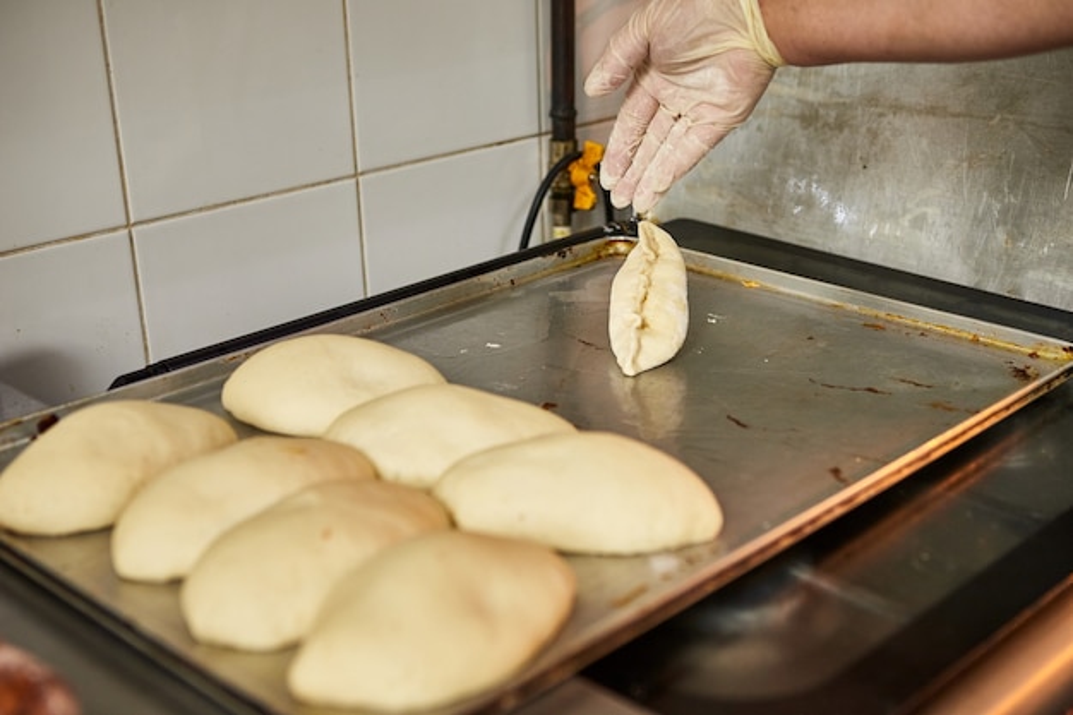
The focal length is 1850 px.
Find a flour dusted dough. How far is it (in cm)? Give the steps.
Position in the image: (581, 494)
Edge pixels: (437, 484), (719, 508)
Size in pixels = √((719 - 437)² + (508 - 484)²) = 283 px
Physical size ≈ 15.0 cm
Depth = focal length × physical size / size in pixels = 1850 × 15.0 / 283 = 98.1 cm
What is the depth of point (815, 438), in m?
1.101
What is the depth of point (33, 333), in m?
1.235
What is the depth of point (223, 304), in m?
1.339
